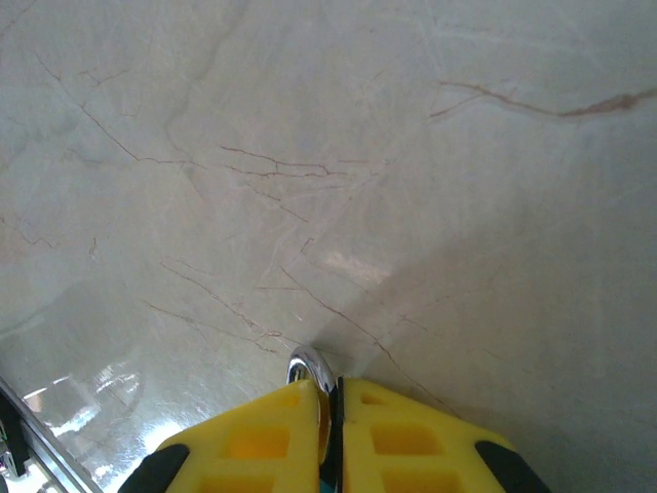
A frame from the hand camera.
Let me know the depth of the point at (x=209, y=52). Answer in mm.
88 millimetres
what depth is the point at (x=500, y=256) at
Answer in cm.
6.4 centimetres
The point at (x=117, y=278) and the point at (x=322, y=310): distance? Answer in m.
0.091 metres
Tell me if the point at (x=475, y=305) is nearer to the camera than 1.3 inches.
no
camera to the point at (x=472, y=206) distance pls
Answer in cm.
6.4 centimetres
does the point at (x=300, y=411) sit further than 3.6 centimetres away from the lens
yes
